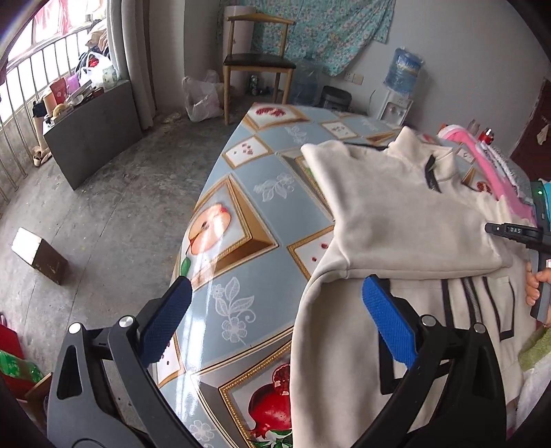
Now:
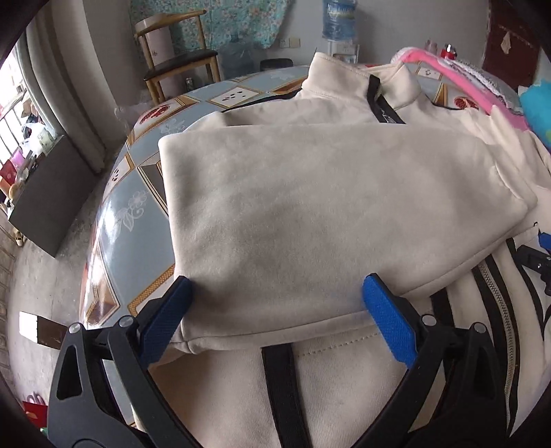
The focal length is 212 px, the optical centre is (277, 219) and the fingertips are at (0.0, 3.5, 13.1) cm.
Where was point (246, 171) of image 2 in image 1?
[367, 192]
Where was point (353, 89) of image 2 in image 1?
[419, 160]
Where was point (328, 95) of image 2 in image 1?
[403, 159]
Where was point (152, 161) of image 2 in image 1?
[290, 155]
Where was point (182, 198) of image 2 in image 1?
[338, 194]
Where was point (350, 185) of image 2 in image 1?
[413, 219]
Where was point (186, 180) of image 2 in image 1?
[336, 184]
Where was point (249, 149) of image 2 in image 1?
[366, 179]
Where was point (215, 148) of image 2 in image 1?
[348, 170]
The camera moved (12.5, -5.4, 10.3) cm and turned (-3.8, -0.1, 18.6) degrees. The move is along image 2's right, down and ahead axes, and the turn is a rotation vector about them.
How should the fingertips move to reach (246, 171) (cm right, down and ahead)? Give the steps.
In image 1: (367, 192)
Lens distortion: too large to triangulate
Depth by eye ≈ 15.9 cm
Right of the camera = (x − centre x) × depth ÷ focal length = (246 − 277) × 15.9 ÷ 212 = -2.3 cm
Down from the camera = (y − centre y) × depth ÷ focal length = (171 − 219) × 15.9 ÷ 212 = -3.6 cm
From the fingertips = (right, down, depth) − fingertips = (-2.3, -3.6, 15.9) − (0.0, 3.5, 13.1) = (-2.3, -7.1, 2.8) cm
If I closed now, would that point be between the fingertips? no
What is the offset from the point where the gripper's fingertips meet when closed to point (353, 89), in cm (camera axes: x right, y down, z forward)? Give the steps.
In image 1: (419, 160)
Lens distortion: too large to triangulate
Depth by eye ≈ 21.6 cm
Right of the camera ≈ 9.5 cm
Down from the camera ≈ -16.3 cm
From the fingertips = (right, down, depth) − fingertips = (9.5, -16.3, 21.6) − (0.0, 3.5, 13.1) = (9.5, -19.8, 8.5) cm
If I closed now, would that point be between the fingertips? no
